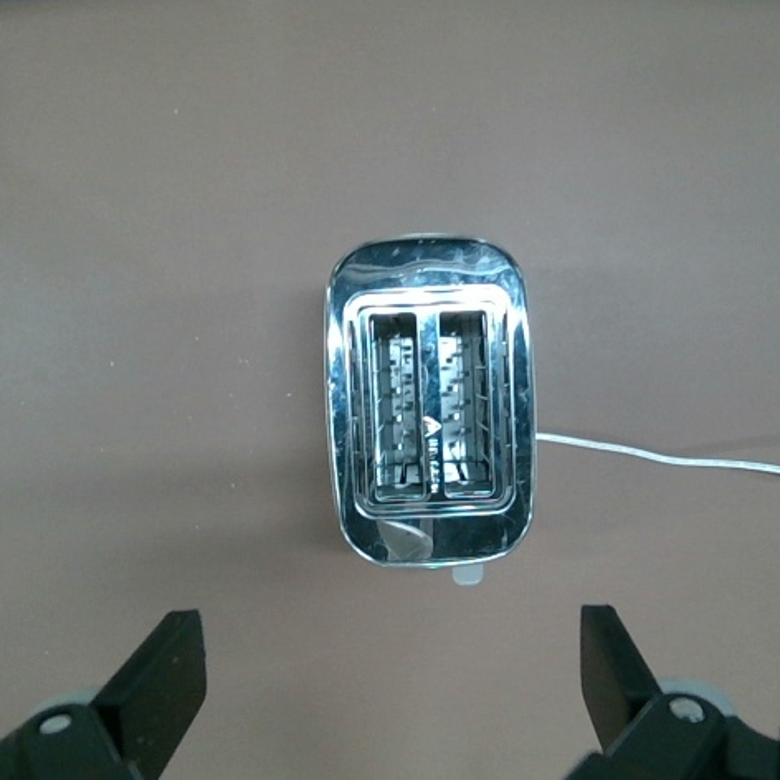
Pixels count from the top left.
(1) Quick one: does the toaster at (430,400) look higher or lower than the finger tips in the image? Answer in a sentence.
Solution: The toaster at (430,400) is higher in the image.
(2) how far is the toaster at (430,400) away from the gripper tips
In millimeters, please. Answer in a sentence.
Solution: Right now, the toaster at (430,400) is 318mm from the gripper tips.
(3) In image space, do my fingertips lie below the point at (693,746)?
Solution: No.
